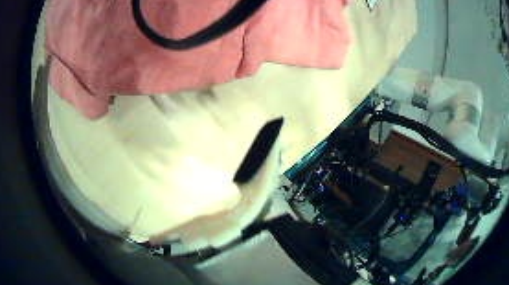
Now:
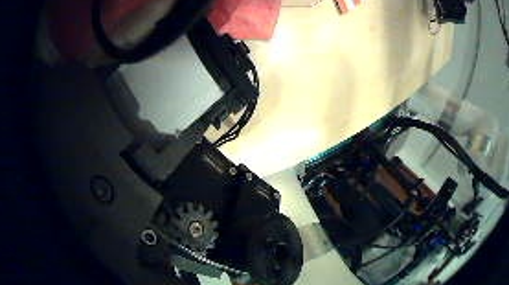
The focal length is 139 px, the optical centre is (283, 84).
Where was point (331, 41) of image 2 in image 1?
[250, 96]
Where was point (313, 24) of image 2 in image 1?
[228, 92]
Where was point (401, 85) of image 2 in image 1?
[354, 89]
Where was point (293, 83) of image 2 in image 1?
[231, 136]
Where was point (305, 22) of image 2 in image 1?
[221, 94]
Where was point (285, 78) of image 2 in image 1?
[223, 135]
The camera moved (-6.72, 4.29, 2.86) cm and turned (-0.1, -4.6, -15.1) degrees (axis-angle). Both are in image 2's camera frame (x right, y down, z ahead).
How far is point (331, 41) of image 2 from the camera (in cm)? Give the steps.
Same point in image 1: (250, 96)
Lens distortion: small
Without the rotation = (250, 96) rotated by (0.1, 4.6, 15.1) degrees = (260, 88)
Shift in x = 260 - 331 = -71 px
Pixels from centre = 260 - 283 = -23 px
Depth = (focal length * move right - pixels from centre * move ahead) / shift = (139 * (-6.72) - (-23) * 2.86) / (-71) = (-934.08 - (-65.78)) / (-71) = -868.3 / (-71) = 12.2 cm
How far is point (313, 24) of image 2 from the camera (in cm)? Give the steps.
Same point in image 1: (228, 92)
Lens distortion: small
Without the rotation = (228, 92) rotated by (0.1, 4.6, 15.1) degrees = (240, 79)
Shift in x = 240 - 313 = -73 px
Pixels from centre = 240 - 283 = -43 px
Depth = (focal length * move right - pixels from centre * move ahead) / shift = (139 * (-6.72) - (-43) * 2.86) / (-73) = (-934.08 - (-122.98)) / (-73) = -811.1 / (-73) = 11.1 cm
